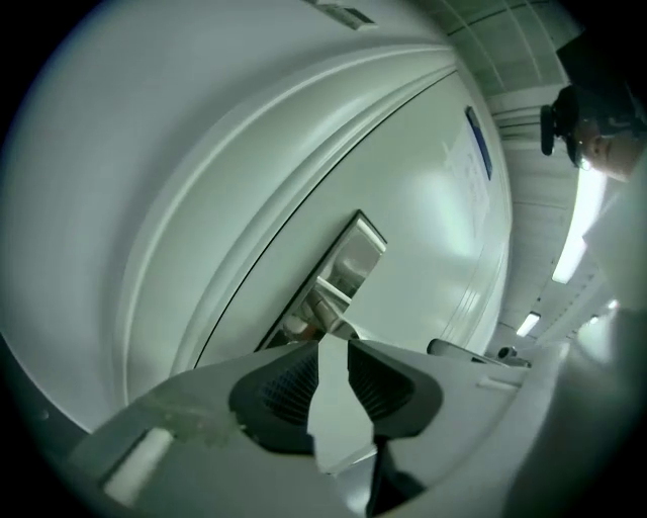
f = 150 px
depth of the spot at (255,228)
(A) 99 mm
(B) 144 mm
B
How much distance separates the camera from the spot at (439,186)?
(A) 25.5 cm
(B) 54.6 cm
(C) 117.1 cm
A
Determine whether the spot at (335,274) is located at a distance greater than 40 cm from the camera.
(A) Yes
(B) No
B
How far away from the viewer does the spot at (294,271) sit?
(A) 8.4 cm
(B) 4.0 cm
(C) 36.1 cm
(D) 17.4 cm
D
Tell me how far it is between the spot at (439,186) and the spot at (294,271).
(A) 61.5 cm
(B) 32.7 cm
B
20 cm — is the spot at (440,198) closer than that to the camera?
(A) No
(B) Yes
A
